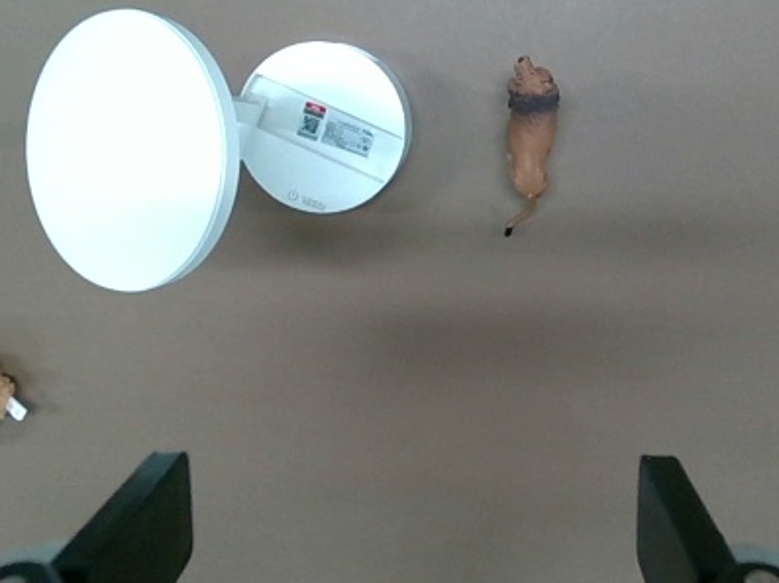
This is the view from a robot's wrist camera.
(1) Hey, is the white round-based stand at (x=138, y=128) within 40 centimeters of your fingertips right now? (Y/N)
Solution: Y
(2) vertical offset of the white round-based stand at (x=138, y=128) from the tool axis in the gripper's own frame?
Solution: up: 7.2 centimeters
